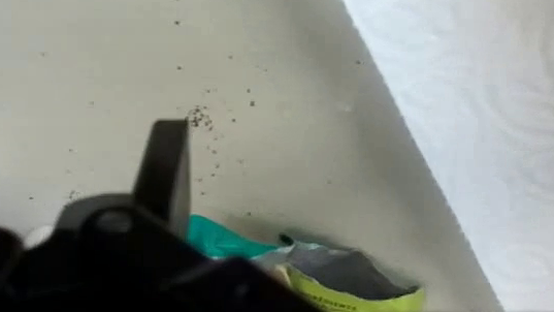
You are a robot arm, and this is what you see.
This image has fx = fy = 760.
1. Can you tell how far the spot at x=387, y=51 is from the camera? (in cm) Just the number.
23.2
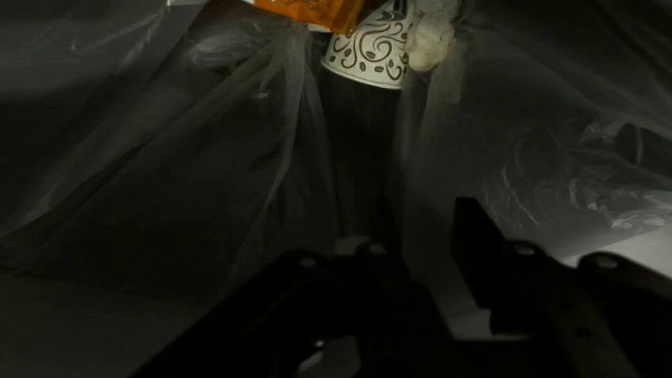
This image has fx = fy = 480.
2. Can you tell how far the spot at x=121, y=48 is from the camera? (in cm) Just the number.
28.4
